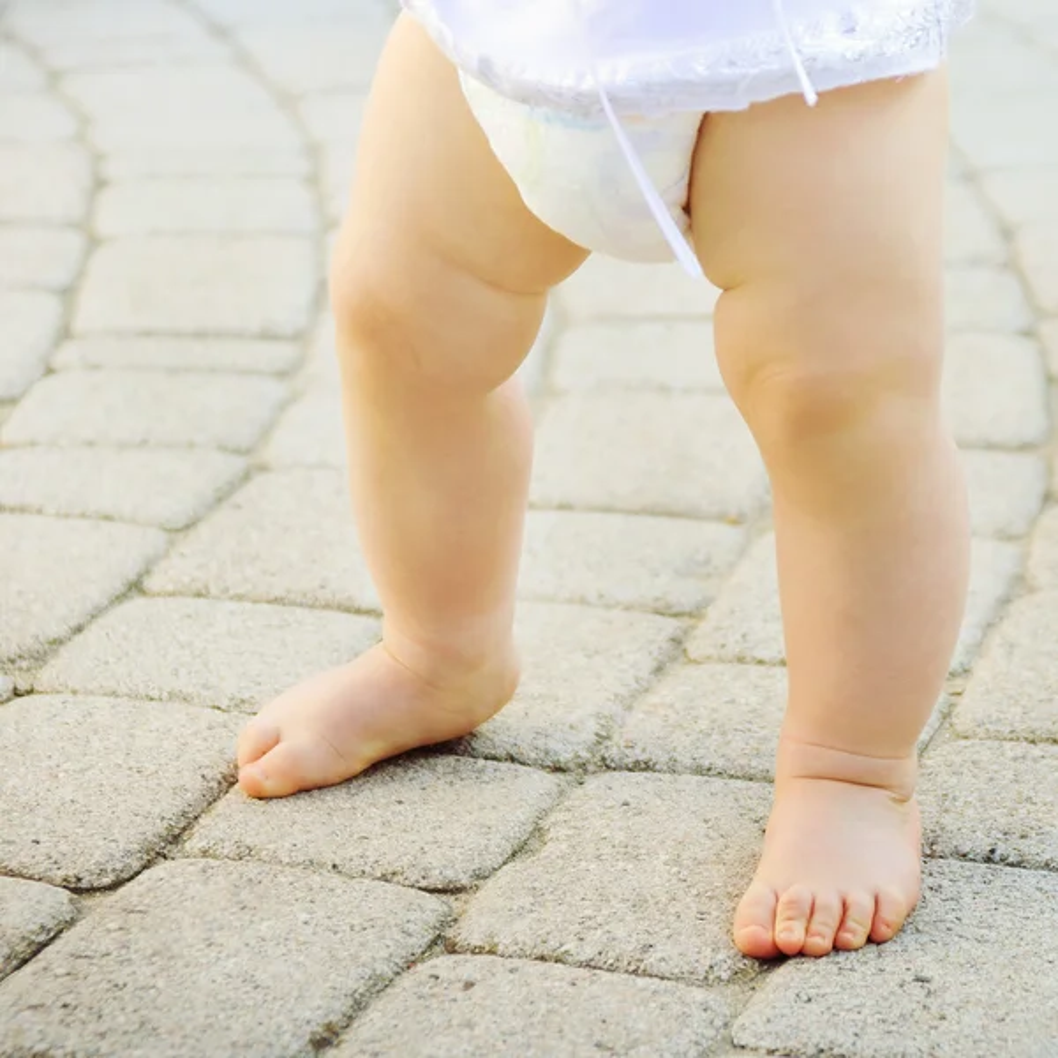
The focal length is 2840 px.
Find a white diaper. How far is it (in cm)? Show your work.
Location: (591, 170)
Opposite edges: (464, 92), (688, 216)
Apparent span = √((688 - 464)² + (216 - 92)²) = 256 px
Real span ≈ 9.6 cm
Distance from the camera = focal length × real span / apparent span = 2840 × 9.6 / 256 = 106.5 cm
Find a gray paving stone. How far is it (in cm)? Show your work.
Location: (390, 824)
Opposite edges: (189, 841), (556, 799)
Apparent span = √((556 - 189)² + (841 - 799)²) = 369 px
Real span ≈ 15.6 cm
Distance from the camera = focal length × real span / apparent span = 2840 × 15.6 / 369 = 120.1 cm
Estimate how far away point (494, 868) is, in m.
1.172
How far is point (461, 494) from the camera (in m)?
1.218
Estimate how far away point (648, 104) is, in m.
1.033
